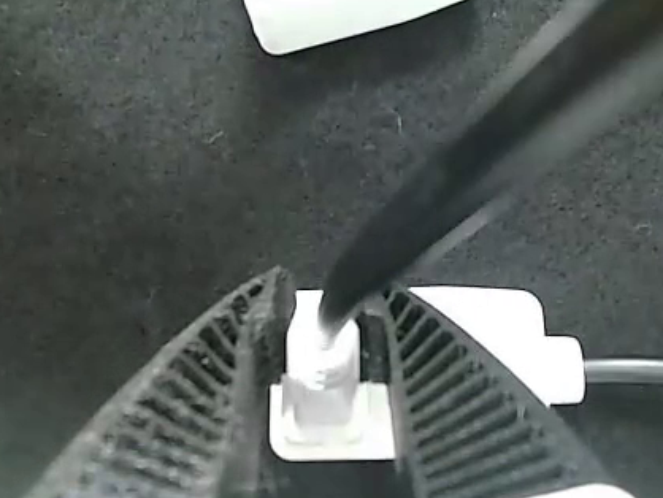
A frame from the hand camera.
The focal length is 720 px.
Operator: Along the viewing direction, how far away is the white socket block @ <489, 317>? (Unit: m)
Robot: Roughly 0.132 m
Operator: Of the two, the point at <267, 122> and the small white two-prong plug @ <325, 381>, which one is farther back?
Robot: The point at <267, 122>
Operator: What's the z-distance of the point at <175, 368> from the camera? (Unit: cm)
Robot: Roughly 10.6 cm
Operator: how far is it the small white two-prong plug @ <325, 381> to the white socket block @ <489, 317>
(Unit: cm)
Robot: Roughly 3.5 cm
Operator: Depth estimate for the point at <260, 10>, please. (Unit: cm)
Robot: Roughly 13.9 cm
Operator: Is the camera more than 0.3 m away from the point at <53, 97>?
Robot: No
